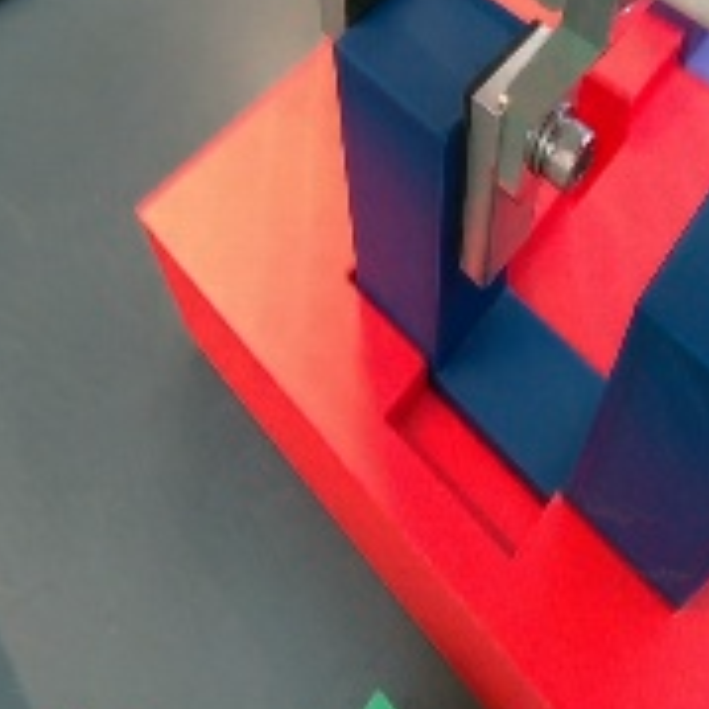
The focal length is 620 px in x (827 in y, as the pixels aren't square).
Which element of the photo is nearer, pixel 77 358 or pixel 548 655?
pixel 548 655

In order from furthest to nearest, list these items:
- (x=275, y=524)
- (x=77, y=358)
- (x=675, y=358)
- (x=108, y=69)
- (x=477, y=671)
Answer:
(x=108, y=69) > (x=77, y=358) > (x=275, y=524) > (x=477, y=671) > (x=675, y=358)

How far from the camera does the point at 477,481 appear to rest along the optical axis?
0.527 feet

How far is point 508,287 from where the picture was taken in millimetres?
179

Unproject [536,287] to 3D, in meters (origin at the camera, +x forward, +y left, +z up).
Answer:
(0.178, -0.054, 0.015)

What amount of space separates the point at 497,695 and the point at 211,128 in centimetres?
21.9

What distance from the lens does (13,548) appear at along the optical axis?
21.3 centimetres

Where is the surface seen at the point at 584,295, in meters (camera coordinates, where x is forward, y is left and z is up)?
(0.176, -0.067, 0.013)

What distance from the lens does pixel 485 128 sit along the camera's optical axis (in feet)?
0.382

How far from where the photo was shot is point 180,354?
23.7 cm

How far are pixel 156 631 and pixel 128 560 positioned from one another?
0.069ft

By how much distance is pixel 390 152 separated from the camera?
0.133 metres

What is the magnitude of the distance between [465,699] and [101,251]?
19.3 centimetres

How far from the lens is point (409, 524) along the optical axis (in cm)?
14.4

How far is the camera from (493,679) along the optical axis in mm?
149

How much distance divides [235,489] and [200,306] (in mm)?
49

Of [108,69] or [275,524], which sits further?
[108,69]

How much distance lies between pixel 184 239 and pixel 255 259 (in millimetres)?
24

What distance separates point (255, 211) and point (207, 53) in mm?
151

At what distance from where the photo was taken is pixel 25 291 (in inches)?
10.16

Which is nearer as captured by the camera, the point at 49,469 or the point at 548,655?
the point at 548,655

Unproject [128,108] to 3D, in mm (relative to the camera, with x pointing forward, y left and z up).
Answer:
(298, 107, 88)

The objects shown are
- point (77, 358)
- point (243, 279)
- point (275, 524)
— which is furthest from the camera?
point (77, 358)
